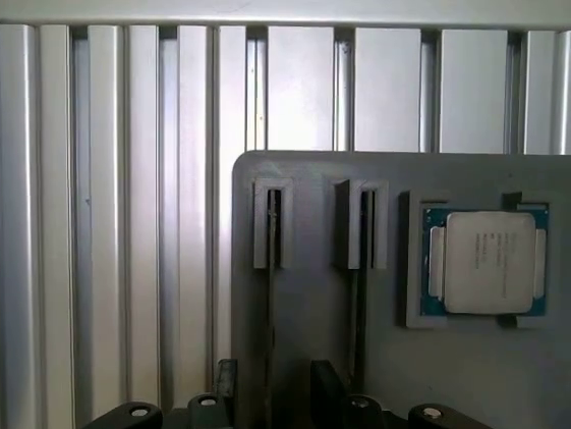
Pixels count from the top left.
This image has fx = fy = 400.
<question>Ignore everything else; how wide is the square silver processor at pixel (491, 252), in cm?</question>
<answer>I'd estimate 4 centimetres.</answer>
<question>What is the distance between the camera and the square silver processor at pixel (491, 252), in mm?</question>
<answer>The depth is 163 millimetres.</answer>
